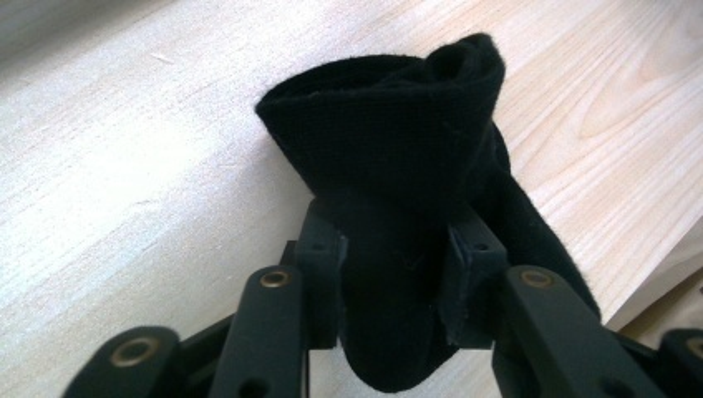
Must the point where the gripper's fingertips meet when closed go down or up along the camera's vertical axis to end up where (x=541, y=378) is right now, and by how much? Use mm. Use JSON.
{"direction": "down", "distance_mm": 19}

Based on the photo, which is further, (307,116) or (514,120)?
(514,120)

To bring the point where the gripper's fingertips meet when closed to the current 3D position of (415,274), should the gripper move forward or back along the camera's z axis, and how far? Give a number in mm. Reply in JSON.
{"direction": "back", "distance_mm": 26}

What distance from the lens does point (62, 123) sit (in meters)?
0.10

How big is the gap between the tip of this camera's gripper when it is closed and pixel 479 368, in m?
0.07

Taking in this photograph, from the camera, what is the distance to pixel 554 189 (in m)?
0.14

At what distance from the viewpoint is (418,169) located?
0.238 feet

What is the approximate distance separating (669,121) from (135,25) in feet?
0.71

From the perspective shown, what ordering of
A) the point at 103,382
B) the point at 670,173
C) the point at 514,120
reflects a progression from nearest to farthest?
the point at 103,382, the point at 514,120, the point at 670,173

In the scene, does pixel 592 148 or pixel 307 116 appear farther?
pixel 592 148

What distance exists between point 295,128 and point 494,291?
5.1cm

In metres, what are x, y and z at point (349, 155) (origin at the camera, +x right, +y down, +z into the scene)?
(-0.001, -0.009, 0.071)

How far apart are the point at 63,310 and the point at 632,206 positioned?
213 millimetres

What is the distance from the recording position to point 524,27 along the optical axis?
0.14 meters

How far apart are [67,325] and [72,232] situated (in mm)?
26

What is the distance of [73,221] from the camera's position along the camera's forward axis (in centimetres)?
9.9

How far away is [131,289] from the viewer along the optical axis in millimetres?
104

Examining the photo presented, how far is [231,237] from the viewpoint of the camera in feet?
0.36

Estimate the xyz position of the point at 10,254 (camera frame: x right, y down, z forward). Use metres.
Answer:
(-0.091, 0.015, 0.095)

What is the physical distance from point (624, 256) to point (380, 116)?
0.491ft

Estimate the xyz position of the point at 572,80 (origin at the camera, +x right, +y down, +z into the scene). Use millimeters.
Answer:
(92, -49, 148)

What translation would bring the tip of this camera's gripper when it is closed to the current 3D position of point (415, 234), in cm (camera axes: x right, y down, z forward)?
(0.5, 0.1, -2.9)

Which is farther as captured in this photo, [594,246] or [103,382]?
[594,246]

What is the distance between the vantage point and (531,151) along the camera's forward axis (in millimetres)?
142

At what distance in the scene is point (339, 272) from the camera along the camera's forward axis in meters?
0.08

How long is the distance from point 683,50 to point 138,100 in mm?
227

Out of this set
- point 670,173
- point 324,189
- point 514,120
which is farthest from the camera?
point 670,173
